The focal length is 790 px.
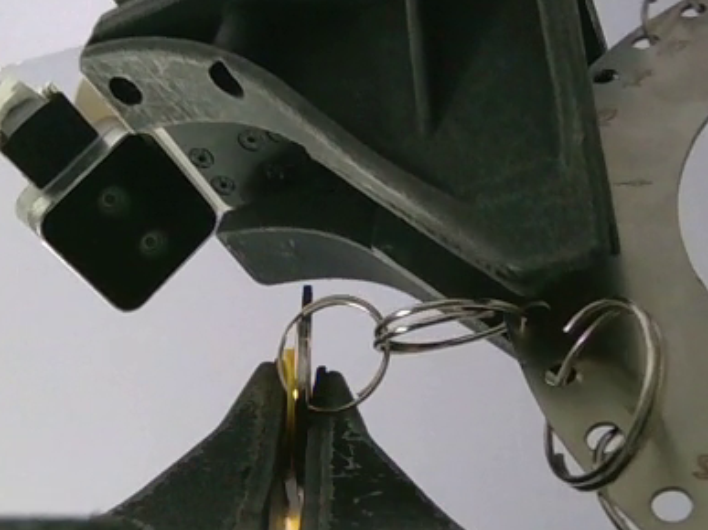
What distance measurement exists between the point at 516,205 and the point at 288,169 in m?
0.09

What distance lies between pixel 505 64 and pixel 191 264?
0.71 meters

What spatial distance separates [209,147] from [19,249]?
30.03 inches

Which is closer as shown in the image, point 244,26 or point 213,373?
point 244,26

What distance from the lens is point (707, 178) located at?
704 millimetres

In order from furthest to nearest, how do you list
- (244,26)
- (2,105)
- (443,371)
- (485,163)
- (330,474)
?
(443,371) → (2,105) → (244,26) → (485,163) → (330,474)

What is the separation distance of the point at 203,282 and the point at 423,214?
2.311 feet

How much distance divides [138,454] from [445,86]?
696 mm

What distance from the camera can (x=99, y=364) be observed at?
0.80 metres

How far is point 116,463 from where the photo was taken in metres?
0.75

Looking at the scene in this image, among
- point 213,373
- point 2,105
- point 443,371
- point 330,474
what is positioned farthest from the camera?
point 213,373

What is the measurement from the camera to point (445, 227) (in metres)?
0.11

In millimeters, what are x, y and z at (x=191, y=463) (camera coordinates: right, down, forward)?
(-20, 24, 94)

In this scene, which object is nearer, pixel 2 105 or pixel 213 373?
pixel 2 105

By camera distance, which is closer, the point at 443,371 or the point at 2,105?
the point at 2,105

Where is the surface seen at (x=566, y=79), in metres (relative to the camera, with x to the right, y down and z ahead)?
(0.029, -0.026, 0.111)

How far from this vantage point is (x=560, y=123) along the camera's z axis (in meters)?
0.11

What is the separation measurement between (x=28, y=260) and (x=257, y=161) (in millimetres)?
754

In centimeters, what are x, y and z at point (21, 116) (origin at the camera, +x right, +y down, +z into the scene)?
(-8.8, -3.9, 20.8)

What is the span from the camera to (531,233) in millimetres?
103

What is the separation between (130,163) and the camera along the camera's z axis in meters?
0.22

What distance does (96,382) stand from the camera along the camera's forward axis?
2.592 feet

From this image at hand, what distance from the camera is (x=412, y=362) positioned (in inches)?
27.82
